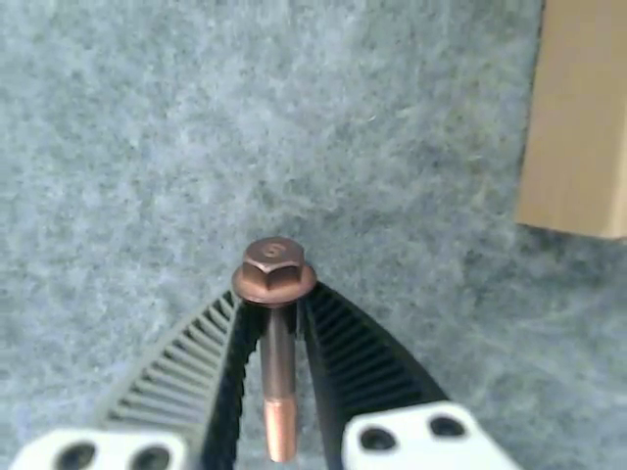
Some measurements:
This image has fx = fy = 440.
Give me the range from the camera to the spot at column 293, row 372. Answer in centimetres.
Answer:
Roughly 12.3 centimetres.
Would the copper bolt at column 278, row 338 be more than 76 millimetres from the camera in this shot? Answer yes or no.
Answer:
Yes
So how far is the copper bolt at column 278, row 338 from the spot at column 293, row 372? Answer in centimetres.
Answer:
roughly 1.3 centimetres
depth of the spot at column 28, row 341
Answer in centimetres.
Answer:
Looks like 12.8 centimetres.
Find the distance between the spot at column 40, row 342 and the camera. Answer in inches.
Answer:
Roughly 5.0 inches from the viewpoint.
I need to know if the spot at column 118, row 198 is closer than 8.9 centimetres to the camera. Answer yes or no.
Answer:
No
